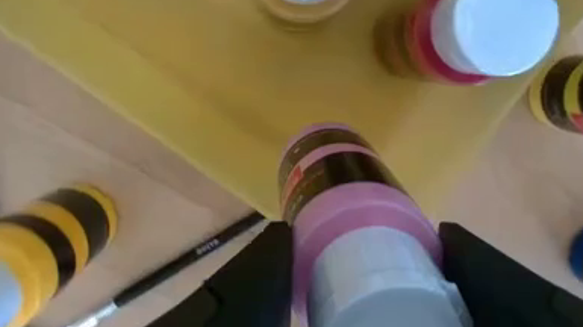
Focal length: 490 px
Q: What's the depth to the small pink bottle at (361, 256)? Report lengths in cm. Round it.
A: approximately 8 cm
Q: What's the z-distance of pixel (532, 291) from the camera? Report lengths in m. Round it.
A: approximately 0.07 m
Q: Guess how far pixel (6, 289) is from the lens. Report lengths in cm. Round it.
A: approximately 15 cm
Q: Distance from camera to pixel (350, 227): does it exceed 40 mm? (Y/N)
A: Y
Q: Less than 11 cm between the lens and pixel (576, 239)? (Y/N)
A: N
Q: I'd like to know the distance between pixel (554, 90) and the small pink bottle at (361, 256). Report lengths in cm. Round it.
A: approximately 16 cm
